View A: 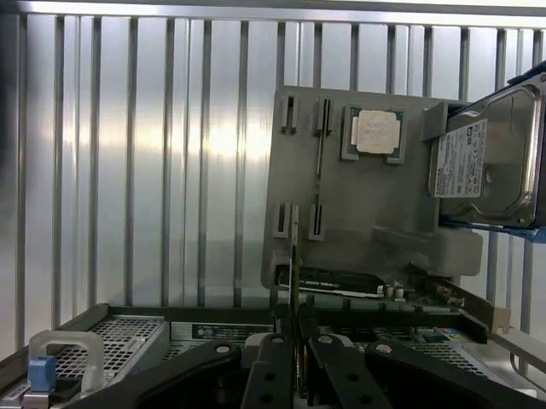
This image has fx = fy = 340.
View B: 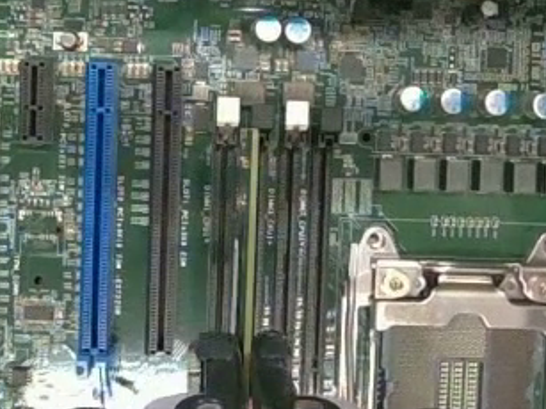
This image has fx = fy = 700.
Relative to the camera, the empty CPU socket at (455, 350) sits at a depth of 234 mm.
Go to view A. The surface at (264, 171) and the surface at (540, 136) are 233 mm apart.
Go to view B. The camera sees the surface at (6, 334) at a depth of 221 mm.
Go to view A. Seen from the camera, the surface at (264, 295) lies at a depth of 362 mm.
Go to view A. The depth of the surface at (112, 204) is 361 mm.
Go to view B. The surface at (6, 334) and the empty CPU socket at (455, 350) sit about 143 mm from each other.
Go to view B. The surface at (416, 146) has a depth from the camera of 226 mm.
